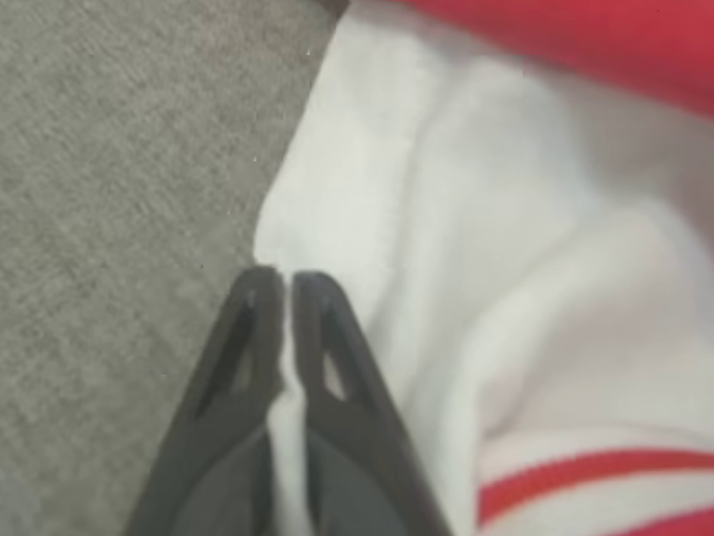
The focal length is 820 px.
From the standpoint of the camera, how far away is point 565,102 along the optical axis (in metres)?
0.11

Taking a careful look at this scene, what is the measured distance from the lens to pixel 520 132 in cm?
10.7

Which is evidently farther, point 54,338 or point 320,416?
point 54,338

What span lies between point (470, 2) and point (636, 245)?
3.8cm

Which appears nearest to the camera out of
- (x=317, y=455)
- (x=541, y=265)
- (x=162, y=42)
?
(x=317, y=455)

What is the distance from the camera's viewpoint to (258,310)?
92mm

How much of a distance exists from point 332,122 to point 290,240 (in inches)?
0.78

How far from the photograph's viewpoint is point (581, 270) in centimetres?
9.5

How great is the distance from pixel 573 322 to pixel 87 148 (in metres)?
0.07

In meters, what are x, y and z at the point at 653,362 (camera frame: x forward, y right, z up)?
(0.094, 0.032, -0.010)

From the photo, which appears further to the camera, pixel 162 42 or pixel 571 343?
pixel 162 42

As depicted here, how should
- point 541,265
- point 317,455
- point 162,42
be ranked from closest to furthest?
point 317,455 → point 541,265 → point 162,42

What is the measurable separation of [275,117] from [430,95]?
0.88 inches

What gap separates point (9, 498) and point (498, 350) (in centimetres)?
5.7

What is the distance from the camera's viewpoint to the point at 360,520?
2.74 inches

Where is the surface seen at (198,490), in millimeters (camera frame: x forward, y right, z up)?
(71, -14, -19)

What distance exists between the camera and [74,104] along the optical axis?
0.386ft

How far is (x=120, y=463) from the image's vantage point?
0.303ft

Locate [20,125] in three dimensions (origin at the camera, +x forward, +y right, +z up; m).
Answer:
(0.115, -0.049, 0.021)

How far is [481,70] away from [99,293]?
58mm

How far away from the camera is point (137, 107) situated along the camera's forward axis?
4.64 inches

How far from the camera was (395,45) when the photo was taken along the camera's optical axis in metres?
0.12
